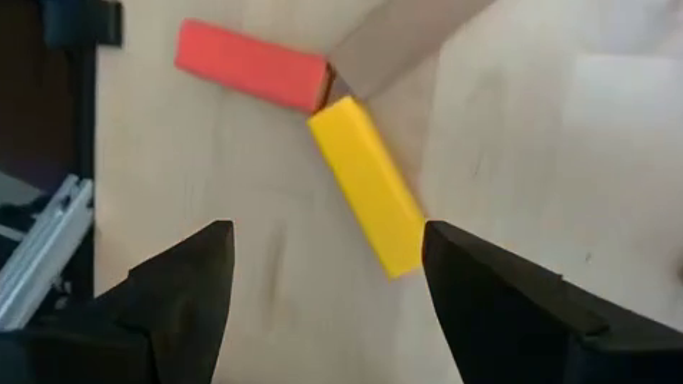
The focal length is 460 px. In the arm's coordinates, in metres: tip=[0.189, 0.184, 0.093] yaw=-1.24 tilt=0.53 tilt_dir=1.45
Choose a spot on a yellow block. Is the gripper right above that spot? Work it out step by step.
Yellow block: at (367, 205)
Where the gripper would land: (421, 175)
Error right in the image ≈ -0.019 m
Error up in the image ≈ -0.012 m
Image right, in the arm's axes = (cos(yaw), sin(yaw)) = (cos(-1.24), sin(-1.24)) = (0.325, -0.946)
Image up, in the arm's axes = (-sin(yaw), cos(yaw)) = (0.946, 0.325)
Move = error right × image right + error up × image up = -0.019 × (0.325, -0.946) + (-0.012) × (0.946, 0.325) = (-0.018, 0.014) m
Target = tip + move = (0.189, 0.184) + (-0.018, 0.014) = (0.171, 0.198) m
Distance to move = √((-0.018)² + 0.014²) = 0.023 m
Lined up (within 0.02 m)? 0.023 ≥ 0.02, so no
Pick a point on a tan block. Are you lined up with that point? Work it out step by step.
Tan block: at (424, 5)
Where the gripper would land: (421, 175)
Error right in the image ≈ 0.000 m
Error up in the image ≈ 0.067 m
Image right, in the arm's axes = (cos(yaw), sin(yaw)) = (cos(-1.24), sin(-1.24)) = (0.325, -0.946)
Image up, in the arm's axes = (-sin(yaw), cos(yaw)) = (0.946, 0.325)
Move = error right × image right + error up × image up = 0.000 × (0.325, -0.946) + 0.067 × (0.946, 0.325) = (0.063, 0.022) m
Target = tip + move = (0.189, 0.184) + (0.063, 0.022) = (0.252, 0.206) m
Distance to move = √(0.063² + 0.022²) = 0.067 m
Lined up (within 0.02 m)? 0.067 ≥ 0.02, so no
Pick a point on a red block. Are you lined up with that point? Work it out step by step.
Red block: at (252, 65)
Where the gripper would land: (421, 175)
Error right in the image ≈ -0.072 m
Error up in the image ≈ 0.045 m
Image right, in the arm's axes = (cos(yaw), sin(yaw)) = (cos(-1.24), sin(-1.24)) = (0.325, -0.946)
Image up, in the arm's axes = (-sin(yaw), cos(yaw)) = (0.946, 0.325)
Move = error right × image right + error up × image up = -0.072 × (0.325, -0.946) + 0.045 × (0.946, 0.325) = (0.019, 0.083) m
Target = tip + move = (0.189, 0.184) + (0.019, 0.083) = (0.208, 0.267) m
Distance to move = √(0.019² + 0.083²) = 0.085 m
Lined up (within 0.02 m)? 0.085 ≥ 0.02, so no
